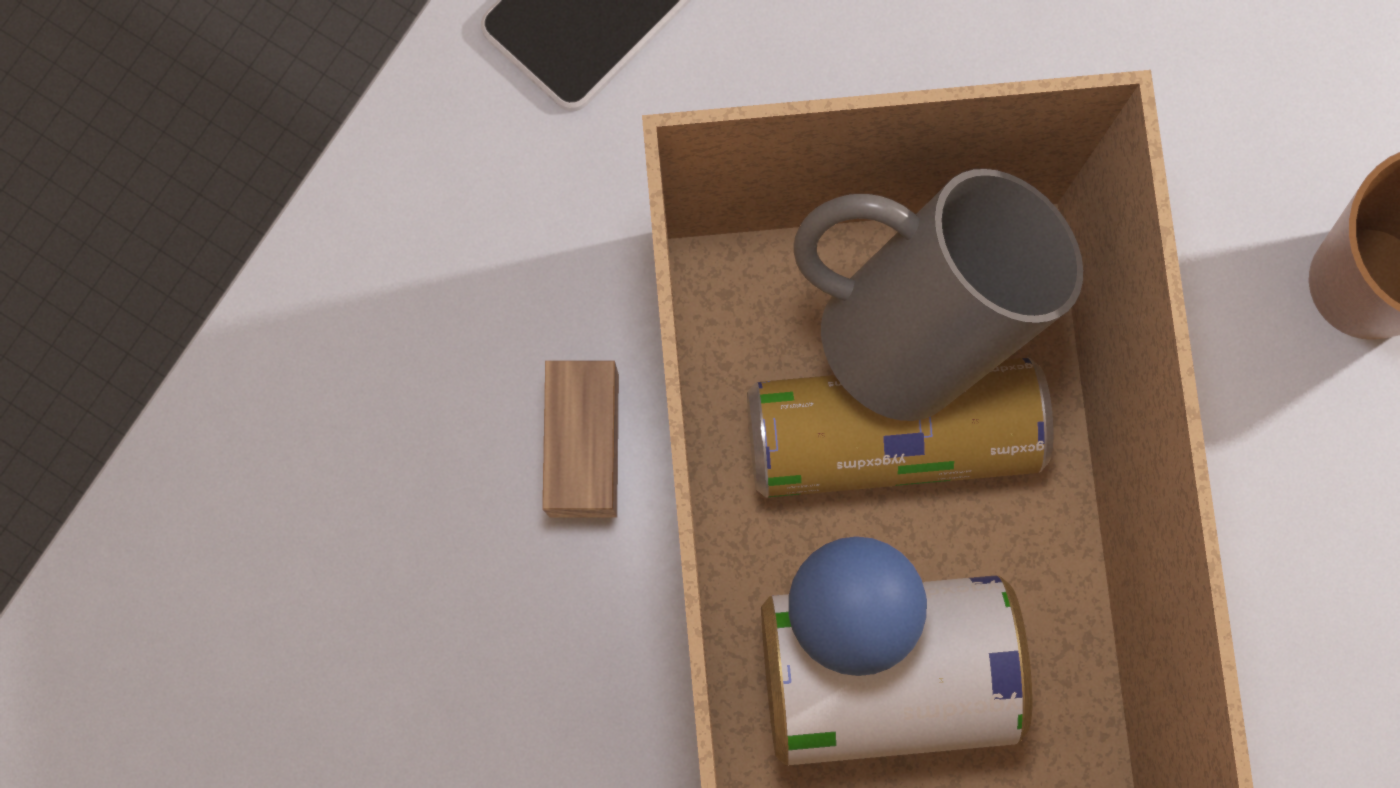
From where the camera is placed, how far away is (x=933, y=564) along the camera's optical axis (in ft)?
2.68

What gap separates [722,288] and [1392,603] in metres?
0.35

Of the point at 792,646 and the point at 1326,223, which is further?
the point at 1326,223

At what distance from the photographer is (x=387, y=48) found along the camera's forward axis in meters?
1.58

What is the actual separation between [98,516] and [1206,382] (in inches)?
20.89

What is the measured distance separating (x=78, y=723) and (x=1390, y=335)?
2.083 feet

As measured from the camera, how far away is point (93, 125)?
1575mm

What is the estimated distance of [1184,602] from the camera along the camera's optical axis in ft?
2.25

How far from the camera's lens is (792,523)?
82.2 centimetres

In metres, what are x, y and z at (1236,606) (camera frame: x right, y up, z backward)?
(0.250, -0.099, -0.816)

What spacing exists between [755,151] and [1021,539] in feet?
0.76

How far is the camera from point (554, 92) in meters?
0.85

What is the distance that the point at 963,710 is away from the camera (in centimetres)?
73.9

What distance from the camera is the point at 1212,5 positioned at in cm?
86.8

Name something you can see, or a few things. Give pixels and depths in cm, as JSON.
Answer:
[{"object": "ball", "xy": [857, 606], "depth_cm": 69.0}, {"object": "block", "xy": [580, 439], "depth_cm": 79.7}]

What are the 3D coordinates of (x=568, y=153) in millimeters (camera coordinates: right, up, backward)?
(-64, 118, -858)

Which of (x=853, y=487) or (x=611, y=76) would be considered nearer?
(x=853, y=487)
